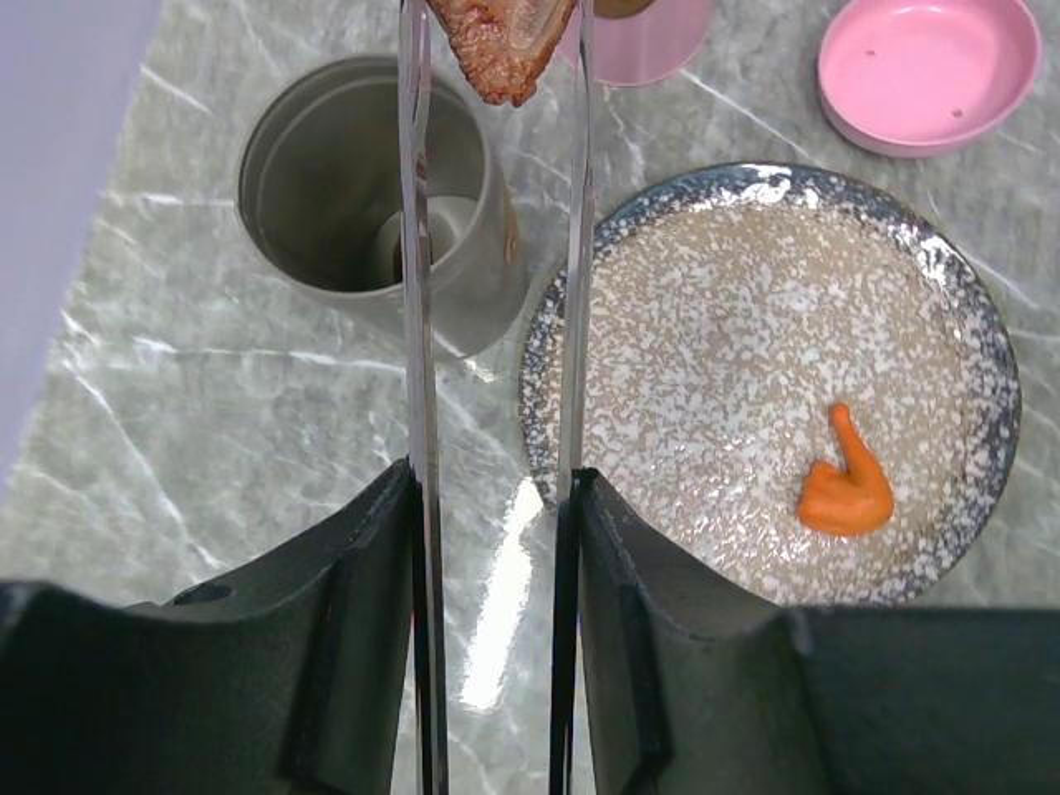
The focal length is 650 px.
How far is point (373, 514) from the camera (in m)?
0.108
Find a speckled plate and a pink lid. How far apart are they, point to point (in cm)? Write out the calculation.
Speckled plate: pixel (767, 293), depth ≈ 38.2 cm
Pink lid: pixel (918, 75), depth ≈ 38.4 cm
Gap across the image ≈ 16.1 cm
Depth gap = 38.4 - 38.2 = 0.2 cm
Distance = sqrt(gap across the image^2 + depth gap^2) = sqrt(16.1^2 + 0.2^2) = 16.1 cm
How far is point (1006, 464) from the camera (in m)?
0.349
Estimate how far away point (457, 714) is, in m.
0.386
